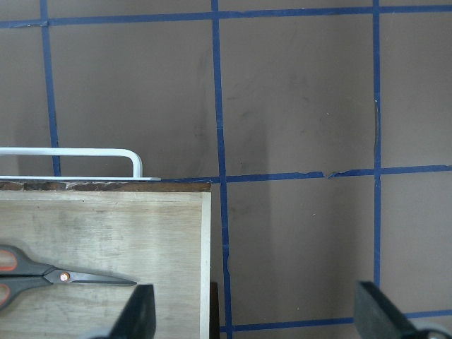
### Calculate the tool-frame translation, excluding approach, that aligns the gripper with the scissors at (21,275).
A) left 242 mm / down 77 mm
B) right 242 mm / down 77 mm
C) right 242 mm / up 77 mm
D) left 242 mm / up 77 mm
A)

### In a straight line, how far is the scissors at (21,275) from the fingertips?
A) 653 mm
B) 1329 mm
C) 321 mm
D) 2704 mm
C)

